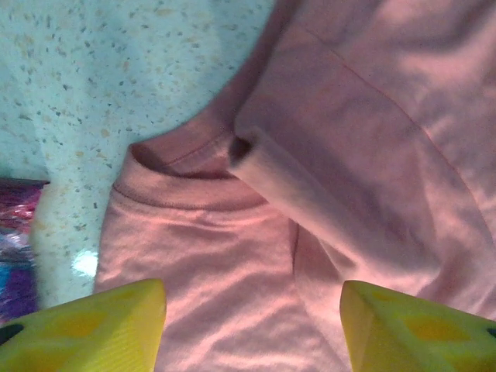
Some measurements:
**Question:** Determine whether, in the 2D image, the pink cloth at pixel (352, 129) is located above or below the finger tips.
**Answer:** above

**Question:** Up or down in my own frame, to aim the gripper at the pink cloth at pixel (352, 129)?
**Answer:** up

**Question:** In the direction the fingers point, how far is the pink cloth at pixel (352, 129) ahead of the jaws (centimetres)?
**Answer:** 10.5 centimetres

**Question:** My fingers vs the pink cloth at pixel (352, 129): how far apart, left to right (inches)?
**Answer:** 2.3 inches right

